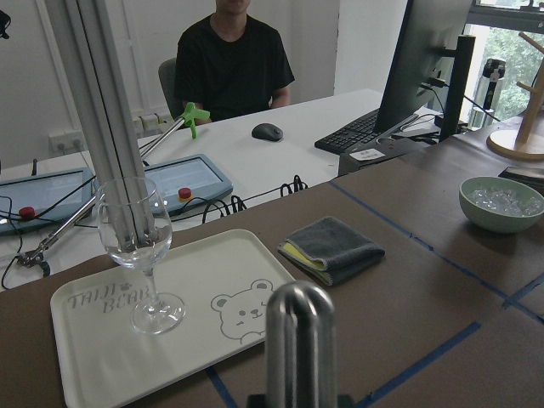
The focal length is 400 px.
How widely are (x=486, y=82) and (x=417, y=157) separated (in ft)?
1.64

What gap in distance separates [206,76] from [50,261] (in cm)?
107.0

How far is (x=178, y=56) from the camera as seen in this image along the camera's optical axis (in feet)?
5.29

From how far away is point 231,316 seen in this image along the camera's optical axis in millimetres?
524

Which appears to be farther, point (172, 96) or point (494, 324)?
point (172, 96)

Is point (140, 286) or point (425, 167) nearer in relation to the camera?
point (140, 286)

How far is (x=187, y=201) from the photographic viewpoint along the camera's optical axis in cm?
90.4

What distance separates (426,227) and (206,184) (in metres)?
0.53

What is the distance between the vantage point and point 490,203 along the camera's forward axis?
2.238ft

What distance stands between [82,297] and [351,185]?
0.53 m

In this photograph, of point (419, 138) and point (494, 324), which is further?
point (419, 138)

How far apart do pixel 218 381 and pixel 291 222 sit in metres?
0.32

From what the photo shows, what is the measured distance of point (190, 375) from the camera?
0.45 metres

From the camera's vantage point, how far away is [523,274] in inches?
23.37

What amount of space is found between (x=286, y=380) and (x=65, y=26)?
0.49 meters

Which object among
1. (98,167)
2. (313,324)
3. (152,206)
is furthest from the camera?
(98,167)

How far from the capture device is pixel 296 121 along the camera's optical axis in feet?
4.62

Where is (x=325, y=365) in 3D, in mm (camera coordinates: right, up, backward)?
(14, -40, -100)

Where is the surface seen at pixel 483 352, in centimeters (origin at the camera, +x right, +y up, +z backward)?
(25.6, -17.7, -47.8)

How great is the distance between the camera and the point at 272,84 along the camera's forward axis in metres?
1.75

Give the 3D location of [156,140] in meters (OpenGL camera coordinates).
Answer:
(-0.338, 0.192, -1.158)

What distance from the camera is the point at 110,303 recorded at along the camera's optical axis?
21.46 inches

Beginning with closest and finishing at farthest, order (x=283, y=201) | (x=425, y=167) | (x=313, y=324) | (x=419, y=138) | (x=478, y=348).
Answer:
1. (x=313, y=324)
2. (x=478, y=348)
3. (x=283, y=201)
4. (x=425, y=167)
5. (x=419, y=138)
